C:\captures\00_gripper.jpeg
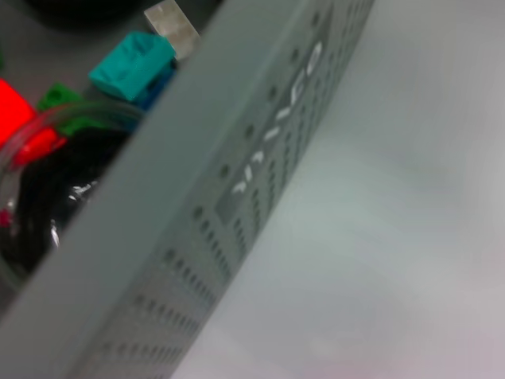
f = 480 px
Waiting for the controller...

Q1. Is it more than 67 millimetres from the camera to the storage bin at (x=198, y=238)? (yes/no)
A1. yes

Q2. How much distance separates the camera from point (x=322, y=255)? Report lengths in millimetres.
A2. The depth is 214 millimetres.

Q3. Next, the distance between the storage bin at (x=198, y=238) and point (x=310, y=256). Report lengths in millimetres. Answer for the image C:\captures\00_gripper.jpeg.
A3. Best guess: 115 millimetres.

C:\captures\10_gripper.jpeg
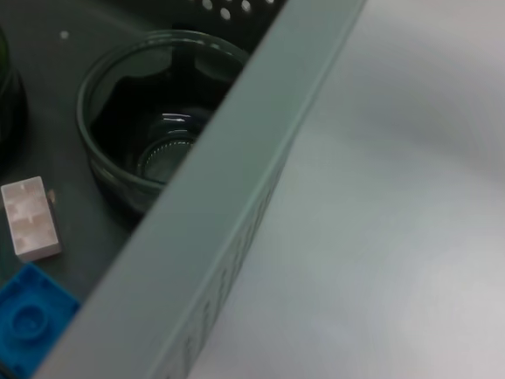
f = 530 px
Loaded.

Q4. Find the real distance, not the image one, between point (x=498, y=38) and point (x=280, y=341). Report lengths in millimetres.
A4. The distance is about 217 millimetres.

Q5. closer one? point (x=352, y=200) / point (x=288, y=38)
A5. Point (x=288, y=38) sits closer.

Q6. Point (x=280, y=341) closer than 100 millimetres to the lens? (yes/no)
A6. no

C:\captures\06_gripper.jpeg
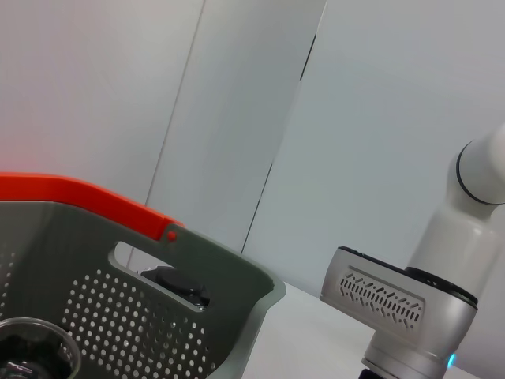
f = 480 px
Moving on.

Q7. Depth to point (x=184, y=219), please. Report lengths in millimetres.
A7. Roughly 739 millimetres from the viewpoint.

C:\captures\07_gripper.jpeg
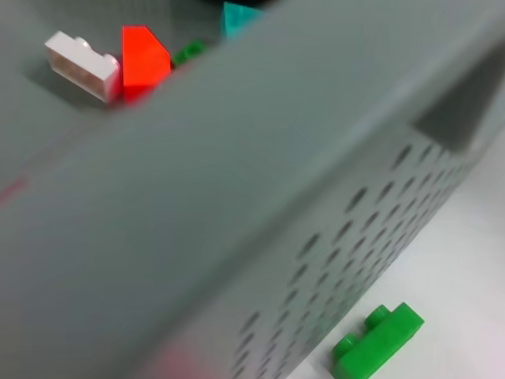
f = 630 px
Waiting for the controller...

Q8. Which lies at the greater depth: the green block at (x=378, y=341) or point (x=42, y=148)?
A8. Point (x=42, y=148) is more distant.

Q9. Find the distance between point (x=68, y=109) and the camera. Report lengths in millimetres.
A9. I'd say 259 millimetres.

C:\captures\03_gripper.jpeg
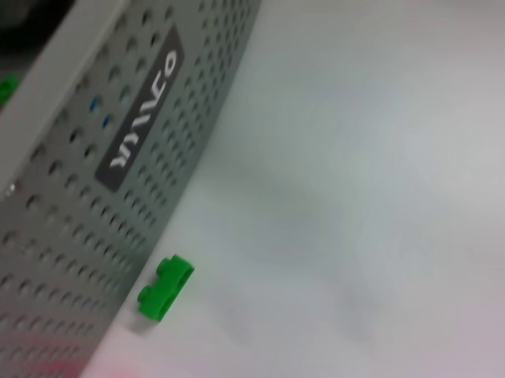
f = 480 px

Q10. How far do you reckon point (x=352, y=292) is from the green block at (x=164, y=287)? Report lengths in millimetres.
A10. I'd say 93 millimetres.

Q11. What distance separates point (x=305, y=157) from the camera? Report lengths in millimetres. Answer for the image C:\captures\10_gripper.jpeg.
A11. Approximately 255 millimetres.

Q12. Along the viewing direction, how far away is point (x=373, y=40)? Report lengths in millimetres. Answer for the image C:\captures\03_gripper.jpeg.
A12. 286 millimetres.

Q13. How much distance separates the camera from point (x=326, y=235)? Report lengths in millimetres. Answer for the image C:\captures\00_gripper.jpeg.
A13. Somewhere near 217 millimetres.

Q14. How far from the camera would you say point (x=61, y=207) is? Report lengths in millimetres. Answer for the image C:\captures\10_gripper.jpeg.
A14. I'd estimate 226 millimetres.

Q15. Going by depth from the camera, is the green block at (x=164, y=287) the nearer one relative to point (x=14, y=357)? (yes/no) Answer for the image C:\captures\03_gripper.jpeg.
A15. no

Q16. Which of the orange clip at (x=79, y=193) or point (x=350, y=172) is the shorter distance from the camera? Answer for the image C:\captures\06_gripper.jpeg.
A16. The orange clip at (x=79, y=193) is nearer the lens.

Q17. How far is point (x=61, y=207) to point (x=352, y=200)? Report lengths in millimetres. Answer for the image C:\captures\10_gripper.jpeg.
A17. My estimate is 130 millimetres.

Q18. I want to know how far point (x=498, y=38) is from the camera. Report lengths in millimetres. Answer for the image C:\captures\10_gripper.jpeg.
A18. Depth: 309 millimetres.

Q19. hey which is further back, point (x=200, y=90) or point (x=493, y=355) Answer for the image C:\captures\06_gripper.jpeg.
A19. Point (x=493, y=355) is the farther one.

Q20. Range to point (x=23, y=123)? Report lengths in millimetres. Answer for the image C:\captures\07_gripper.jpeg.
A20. Somewhere near 255 millimetres.

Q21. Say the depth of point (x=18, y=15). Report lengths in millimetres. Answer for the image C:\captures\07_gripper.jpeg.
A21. About 283 millimetres from the camera.

